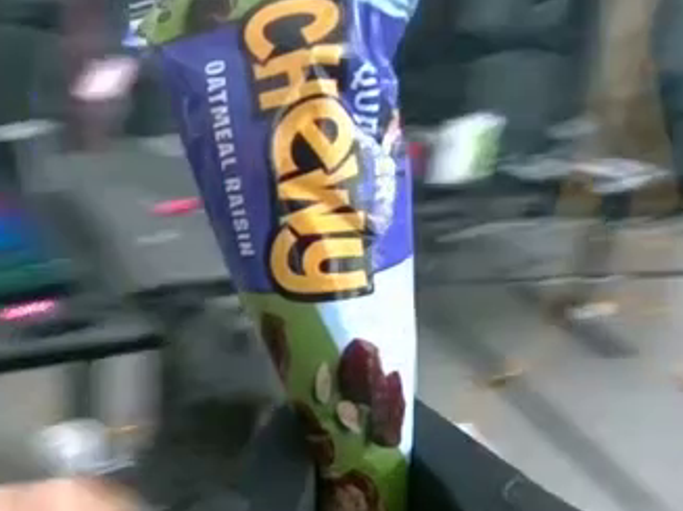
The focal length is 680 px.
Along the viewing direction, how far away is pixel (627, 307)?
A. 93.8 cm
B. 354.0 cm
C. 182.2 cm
B
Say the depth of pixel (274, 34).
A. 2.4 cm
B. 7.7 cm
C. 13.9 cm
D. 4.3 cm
B
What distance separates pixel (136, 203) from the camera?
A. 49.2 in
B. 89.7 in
A
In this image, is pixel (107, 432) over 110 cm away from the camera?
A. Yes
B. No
B
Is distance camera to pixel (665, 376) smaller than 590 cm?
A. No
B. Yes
B
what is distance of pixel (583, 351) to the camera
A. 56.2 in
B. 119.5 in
B
